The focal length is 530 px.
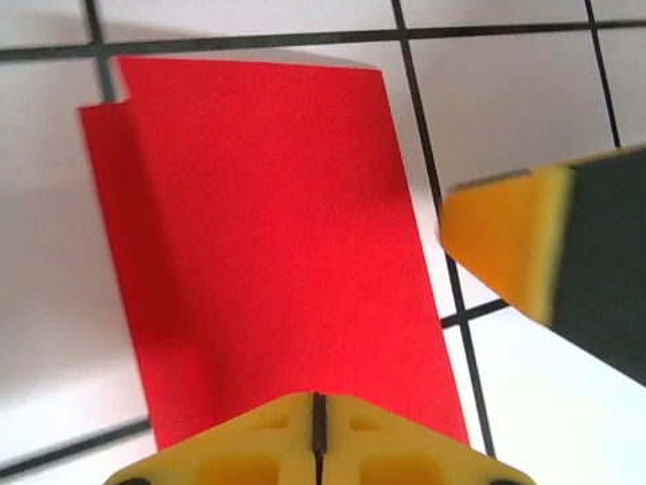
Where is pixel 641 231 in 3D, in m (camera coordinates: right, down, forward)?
(0.064, -0.002, 0.107)

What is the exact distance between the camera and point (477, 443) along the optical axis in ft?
0.614

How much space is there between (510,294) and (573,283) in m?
0.014

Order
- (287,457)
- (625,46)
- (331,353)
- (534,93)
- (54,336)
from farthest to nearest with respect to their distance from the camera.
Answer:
(625,46) > (534,93) > (331,353) > (54,336) > (287,457)

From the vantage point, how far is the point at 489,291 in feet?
0.633

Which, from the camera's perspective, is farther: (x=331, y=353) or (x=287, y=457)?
(x=331, y=353)

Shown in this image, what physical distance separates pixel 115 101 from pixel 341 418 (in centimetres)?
10.6

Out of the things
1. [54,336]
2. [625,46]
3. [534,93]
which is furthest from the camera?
[625,46]

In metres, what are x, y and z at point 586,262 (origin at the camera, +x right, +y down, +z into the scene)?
(0.055, 0.004, 0.112)

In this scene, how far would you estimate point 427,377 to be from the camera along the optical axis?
17.5 cm

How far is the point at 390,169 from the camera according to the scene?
17.5 cm

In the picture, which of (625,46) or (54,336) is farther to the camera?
(625,46)

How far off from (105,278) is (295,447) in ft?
0.282

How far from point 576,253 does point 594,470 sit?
140mm

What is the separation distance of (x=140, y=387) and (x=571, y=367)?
160mm

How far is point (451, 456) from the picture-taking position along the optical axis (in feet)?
0.233

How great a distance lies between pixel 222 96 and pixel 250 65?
1.6cm

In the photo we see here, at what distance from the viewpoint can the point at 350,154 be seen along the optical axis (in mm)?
166

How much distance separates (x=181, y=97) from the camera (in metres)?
0.142

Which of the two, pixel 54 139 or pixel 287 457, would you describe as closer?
pixel 287 457

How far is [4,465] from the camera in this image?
0.414 feet

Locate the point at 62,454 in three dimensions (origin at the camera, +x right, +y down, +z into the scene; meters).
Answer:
(-0.065, 0.053, 0.132)

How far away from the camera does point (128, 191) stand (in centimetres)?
13.8
